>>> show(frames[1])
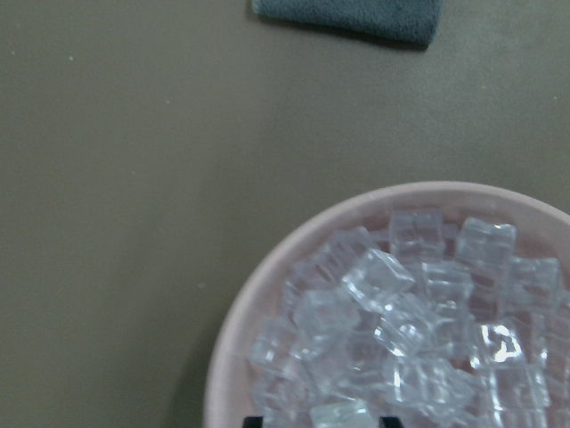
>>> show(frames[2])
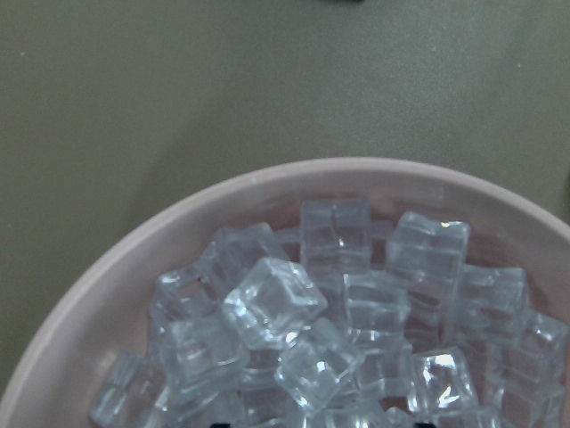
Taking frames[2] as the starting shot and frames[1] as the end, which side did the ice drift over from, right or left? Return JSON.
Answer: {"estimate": "left"}
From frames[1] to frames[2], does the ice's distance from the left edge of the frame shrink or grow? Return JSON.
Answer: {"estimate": "shrink"}
